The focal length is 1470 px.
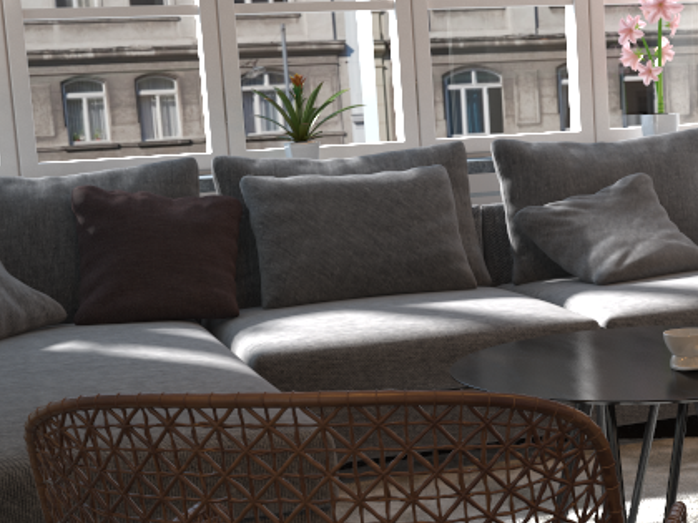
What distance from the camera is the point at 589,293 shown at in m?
4.30

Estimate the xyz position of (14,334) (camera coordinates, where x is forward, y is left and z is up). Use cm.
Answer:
(414, 90, -20)

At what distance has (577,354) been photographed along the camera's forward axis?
3012 millimetres

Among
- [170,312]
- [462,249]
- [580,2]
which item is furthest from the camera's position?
[580,2]

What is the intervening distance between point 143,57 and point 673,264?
184ft

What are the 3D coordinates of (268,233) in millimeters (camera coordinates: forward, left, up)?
(4446, 234, 82)

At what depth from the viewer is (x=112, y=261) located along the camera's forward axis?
4.32 meters

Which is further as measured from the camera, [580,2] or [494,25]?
[494,25]

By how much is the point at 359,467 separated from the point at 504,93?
168 ft

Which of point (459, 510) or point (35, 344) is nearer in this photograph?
point (459, 510)

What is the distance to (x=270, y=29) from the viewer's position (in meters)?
58.4

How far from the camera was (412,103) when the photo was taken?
5.36m

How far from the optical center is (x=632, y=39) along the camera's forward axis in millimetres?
5385

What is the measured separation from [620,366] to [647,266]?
164 cm

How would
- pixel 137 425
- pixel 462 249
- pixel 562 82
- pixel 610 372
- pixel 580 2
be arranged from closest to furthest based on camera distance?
pixel 137 425 → pixel 610 372 → pixel 462 249 → pixel 580 2 → pixel 562 82

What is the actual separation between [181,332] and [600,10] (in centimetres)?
231

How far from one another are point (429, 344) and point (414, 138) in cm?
166

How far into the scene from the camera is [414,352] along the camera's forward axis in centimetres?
383

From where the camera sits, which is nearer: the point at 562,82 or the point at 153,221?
the point at 153,221

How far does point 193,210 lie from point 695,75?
166ft

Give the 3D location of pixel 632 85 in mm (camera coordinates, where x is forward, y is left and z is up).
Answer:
(53521, -10390, 6498)

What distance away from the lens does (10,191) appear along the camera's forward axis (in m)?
4.47

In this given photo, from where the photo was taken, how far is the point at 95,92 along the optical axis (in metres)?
59.5
